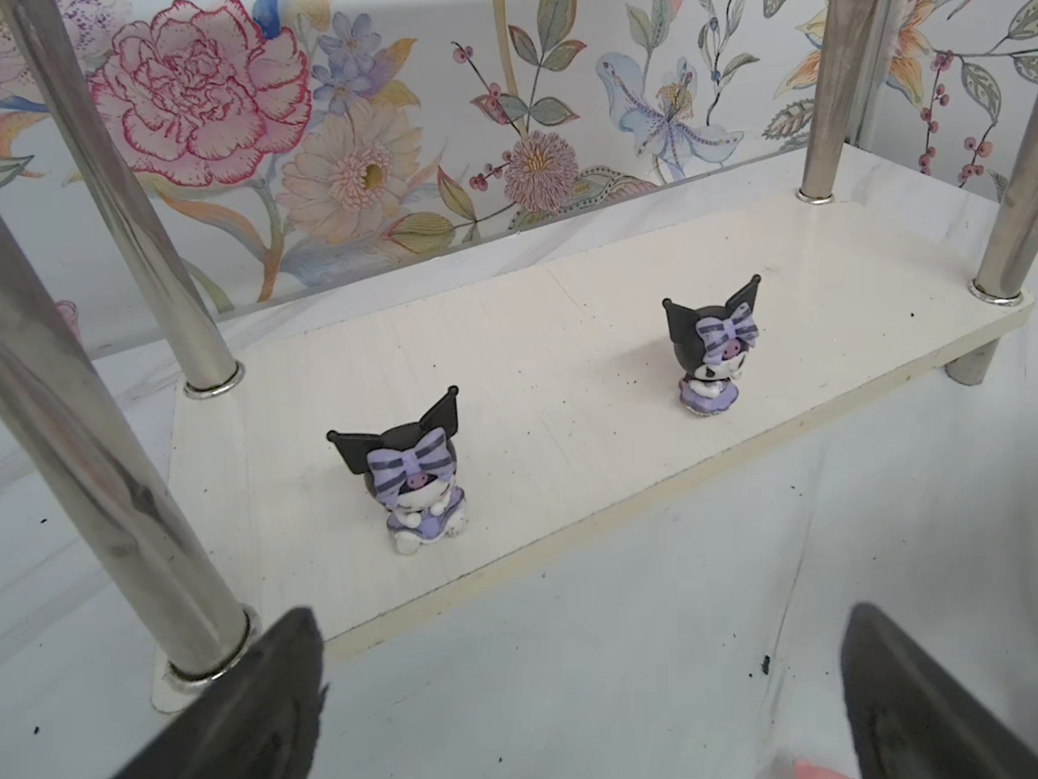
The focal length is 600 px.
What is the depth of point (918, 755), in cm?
7.5
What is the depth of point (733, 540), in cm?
32.6
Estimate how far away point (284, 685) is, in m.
0.083
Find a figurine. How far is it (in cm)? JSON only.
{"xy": [406, 459], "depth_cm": 22.7}
